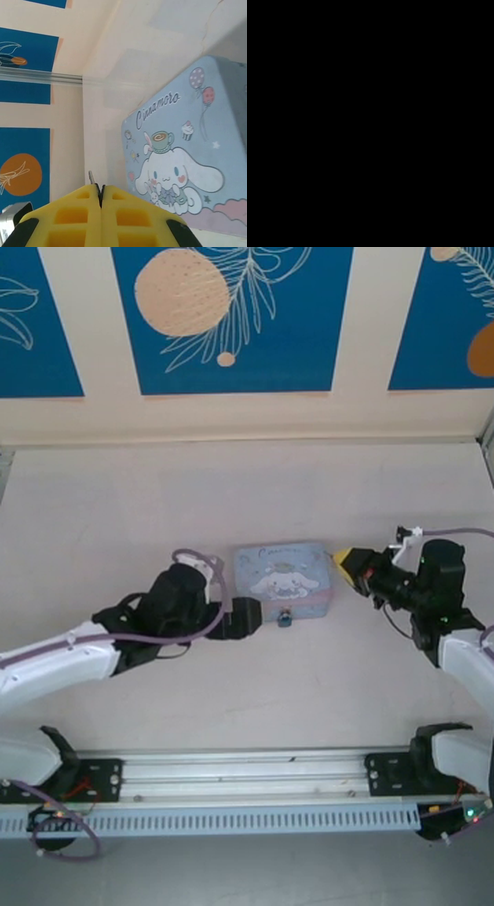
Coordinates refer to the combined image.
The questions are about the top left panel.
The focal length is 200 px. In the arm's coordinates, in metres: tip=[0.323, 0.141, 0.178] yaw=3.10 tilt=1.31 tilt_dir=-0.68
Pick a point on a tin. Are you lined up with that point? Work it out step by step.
Tin: at (193, 170)
Going straight down, the gripper lands at: (245, 186)
Offset right in the picture ≈ -0.041 m
Offset up in the picture ≈ 0.006 m
Picture right, in the arm's axes = (cos(yaw), sin(yaw)) = (cos(3.10), sin(3.10)) = (-0.999, 0.042)
Picture up, in the arm's axes = (-sin(yaw), cos(yaw)) = (-0.042, -0.999)
Move = offset right * picture right + offset up * picture up = -0.041 * (-0.999, 0.042) + 0.006 * (-0.042, -0.999) = (0.041, -0.008) m
Target = tip + move = (0.323, 0.141) + (0.041, -0.008) = (0.364, 0.133) m
Length of the move = sqrt(0.041^2 + (-0.008)^2) = 0.042 m
Lined up (within 0.02 m)? 0.042 >= 0.02, so no
